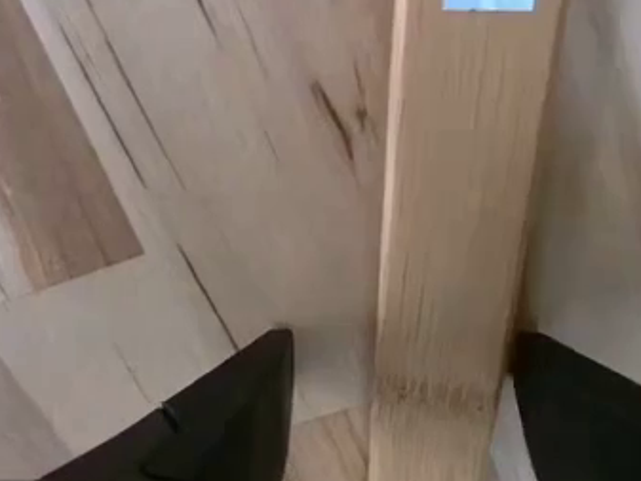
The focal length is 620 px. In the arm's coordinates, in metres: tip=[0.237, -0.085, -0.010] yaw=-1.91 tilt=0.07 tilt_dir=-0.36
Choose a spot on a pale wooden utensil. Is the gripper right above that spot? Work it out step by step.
Pale wooden utensil: at (451, 259)
Spot straight below the gripper: (407, 370)
Offset right in the image ~ 0.005 m
Offset up in the image ~ 0.024 m
Image right, in the arm's axes = (cos(yaw), sin(yaw)) = (cos(-1.91), sin(-1.91)) = (-0.333, -0.943)
Image up, in the arm's axes = (-sin(yaw), cos(yaw)) = (0.943, -0.333)
Move = offset right * image right + offset up * image up = 0.005 * (-0.333, -0.943) + 0.024 * (0.943, -0.333) = (0.021, -0.013) m
Goal = tip + move = (0.237, -0.085) + (0.021, -0.013) = (0.258, -0.098) m
Distance to move = sqrt(0.021**2 + (-0.013)**2) = 0.025 m
Lined up (within 0.02 m)? 0.025 >= 0.02, so no
